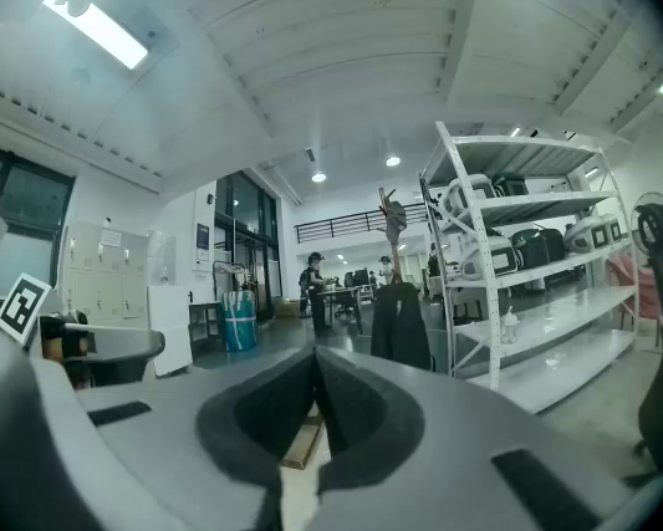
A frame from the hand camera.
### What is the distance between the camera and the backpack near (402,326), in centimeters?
92.2

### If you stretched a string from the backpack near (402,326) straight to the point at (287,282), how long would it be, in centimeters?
506.9

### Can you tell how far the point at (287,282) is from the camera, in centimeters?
568.9

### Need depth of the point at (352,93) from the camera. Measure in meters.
1.414

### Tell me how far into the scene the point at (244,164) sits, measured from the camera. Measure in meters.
1.930

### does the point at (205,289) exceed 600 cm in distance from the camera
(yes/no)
no

